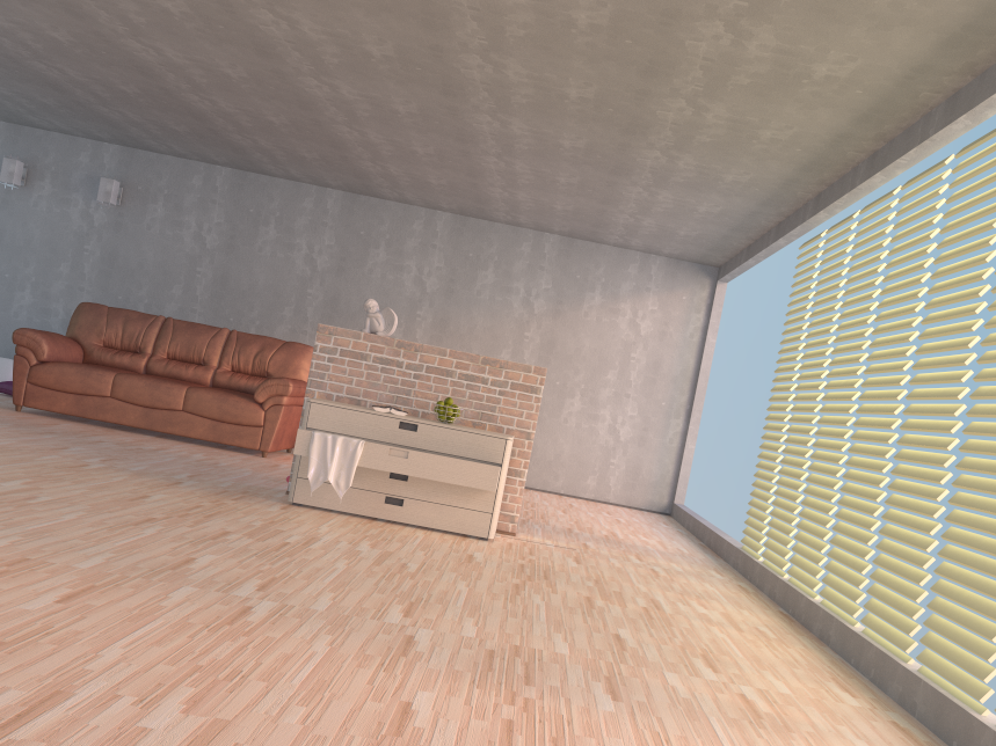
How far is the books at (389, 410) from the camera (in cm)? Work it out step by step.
Opposite edges: (371, 407), (407, 414)
Physical size: about 21.2 cm
Apparent size = sqrt((407 - 371)^2 + (414 - 407)^2) = 37 px
Focal length: about 1030 px
Depth = focal length * physical size / apparent size = 1030 * 21.2 / 37 = 590.2 cm
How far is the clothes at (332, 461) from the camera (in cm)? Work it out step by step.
Opposite edges: (354, 437), (340, 500)
Physical size: about 35.1 cm
Apparent size = sqrt((354 - 340)^2 + (500 - 437)^2) = 65 px
Depth = focal length * physical size / apparent size = 1030 * 35.1 / 65 = 556.2 cm
